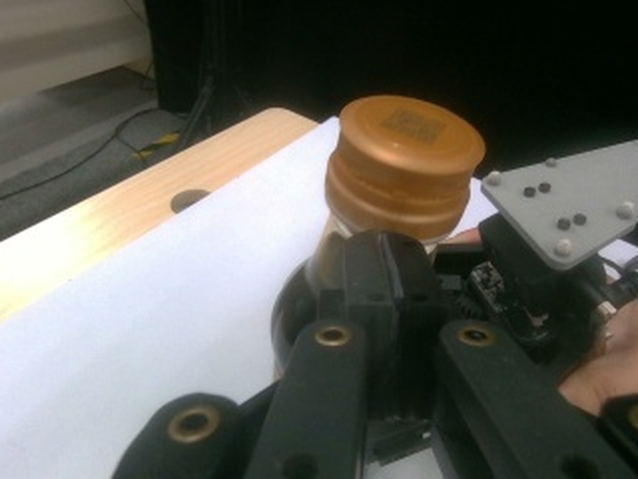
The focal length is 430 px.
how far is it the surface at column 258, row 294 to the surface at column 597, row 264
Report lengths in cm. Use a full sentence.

The 3D distance between the surface at column 258, row 294 and the surface at column 597, row 264 comes to 26.6 cm.

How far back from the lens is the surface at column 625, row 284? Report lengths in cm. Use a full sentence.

Seen from the camera, the surface at column 625, row 284 lies at a depth of 15.5 cm.

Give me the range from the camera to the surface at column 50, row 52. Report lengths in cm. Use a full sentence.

Along the camera's viewing axis, the surface at column 50, row 52 is 135.8 cm out.

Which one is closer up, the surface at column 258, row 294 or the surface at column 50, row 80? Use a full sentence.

The surface at column 258, row 294 and the surface at column 50, row 80 differ in depth, and the closer of them is the surface at column 258, row 294.

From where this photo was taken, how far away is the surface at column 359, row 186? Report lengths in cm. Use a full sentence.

The image puts the surface at column 359, row 186 at a depth of 11.9 cm.

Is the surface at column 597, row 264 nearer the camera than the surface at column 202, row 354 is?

Yes.

